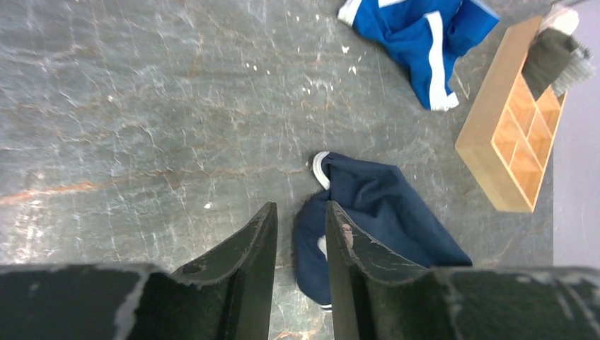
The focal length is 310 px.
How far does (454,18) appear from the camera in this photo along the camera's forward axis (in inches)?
13.81

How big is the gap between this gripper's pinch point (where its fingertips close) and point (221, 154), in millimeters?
136

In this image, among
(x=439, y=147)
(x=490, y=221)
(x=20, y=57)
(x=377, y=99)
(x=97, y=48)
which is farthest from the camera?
(x=490, y=221)

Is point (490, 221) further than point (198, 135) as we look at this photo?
Yes

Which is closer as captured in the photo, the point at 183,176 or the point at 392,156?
the point at 183,176

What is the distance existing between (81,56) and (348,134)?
0.804 ft

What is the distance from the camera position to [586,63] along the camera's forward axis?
0.512m

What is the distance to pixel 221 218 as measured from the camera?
0.851 feet

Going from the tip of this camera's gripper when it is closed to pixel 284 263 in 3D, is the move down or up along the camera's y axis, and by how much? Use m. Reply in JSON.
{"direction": "down", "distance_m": 0.069}

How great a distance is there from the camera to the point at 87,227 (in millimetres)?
208

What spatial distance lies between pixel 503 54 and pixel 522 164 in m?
0.190

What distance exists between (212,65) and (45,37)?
111 millimetres

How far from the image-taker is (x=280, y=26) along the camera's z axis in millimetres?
300

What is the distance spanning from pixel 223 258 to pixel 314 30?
0.296 m

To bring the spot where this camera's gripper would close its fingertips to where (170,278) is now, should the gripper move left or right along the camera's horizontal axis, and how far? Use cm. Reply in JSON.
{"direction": "left", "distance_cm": 1.6}

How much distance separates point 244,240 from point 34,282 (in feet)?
0.217

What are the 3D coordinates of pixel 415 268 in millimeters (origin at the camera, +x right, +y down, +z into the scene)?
(27, 24, 74)

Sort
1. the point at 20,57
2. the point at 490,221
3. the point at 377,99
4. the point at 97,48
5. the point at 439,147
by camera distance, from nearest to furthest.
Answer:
the point at 20,57 < the point at 97,48 < the point at 377,99 < the point at 439,147 < the point at 490,221

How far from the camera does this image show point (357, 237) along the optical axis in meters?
0.100

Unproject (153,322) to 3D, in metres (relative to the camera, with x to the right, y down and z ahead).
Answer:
(-0.019, 0.019, 0.037)

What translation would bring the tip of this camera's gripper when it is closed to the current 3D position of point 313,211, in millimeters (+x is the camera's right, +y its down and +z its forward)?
(11, 21, 152)

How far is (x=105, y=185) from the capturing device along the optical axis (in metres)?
0.215

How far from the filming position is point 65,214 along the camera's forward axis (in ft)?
0.663

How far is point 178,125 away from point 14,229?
0.121 m

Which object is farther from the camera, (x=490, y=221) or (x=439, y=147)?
(x=490, y=221)

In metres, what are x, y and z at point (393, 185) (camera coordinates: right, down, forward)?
(0.093, 0.015, 0.322)

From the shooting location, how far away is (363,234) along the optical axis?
102 mm
